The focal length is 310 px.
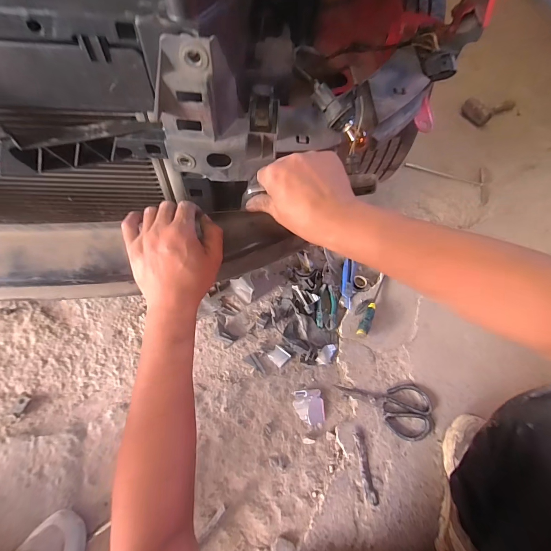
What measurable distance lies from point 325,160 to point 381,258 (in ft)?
0.366

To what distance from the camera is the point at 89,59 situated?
296 millimetres

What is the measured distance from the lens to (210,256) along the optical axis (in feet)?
1.121

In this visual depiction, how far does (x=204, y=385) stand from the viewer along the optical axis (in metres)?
0.738

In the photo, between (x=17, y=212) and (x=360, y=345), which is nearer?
(x=17, y=212)

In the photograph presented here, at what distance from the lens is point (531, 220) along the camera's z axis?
1033mm

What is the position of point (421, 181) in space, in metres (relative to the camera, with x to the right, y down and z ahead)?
(0.545, -0.351, 1.151)

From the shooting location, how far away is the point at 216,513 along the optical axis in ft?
2.010

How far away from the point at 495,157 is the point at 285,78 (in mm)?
1129

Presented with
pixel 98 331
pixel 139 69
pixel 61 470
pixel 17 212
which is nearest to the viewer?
pixel 139 69

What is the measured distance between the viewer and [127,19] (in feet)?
0.881

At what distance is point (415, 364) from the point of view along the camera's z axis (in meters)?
0.785

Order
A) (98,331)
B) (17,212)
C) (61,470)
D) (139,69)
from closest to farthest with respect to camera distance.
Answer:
(139,69) < (17,212) < (61,470) < (98,331)

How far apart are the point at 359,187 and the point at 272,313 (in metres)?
0.517

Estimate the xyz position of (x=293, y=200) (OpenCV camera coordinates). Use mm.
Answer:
(18, -73, 300)

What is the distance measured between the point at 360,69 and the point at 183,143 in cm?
40.8

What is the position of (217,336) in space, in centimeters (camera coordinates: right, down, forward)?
(-14.9, 15.6, 79.0)

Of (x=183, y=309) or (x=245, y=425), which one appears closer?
(x=183, y=309)

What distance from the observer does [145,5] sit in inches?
10.89

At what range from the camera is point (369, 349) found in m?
0.782

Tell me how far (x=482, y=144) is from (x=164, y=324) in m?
1.445

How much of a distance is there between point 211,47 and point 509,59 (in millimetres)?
1864

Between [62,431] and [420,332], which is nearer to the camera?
[62,431]
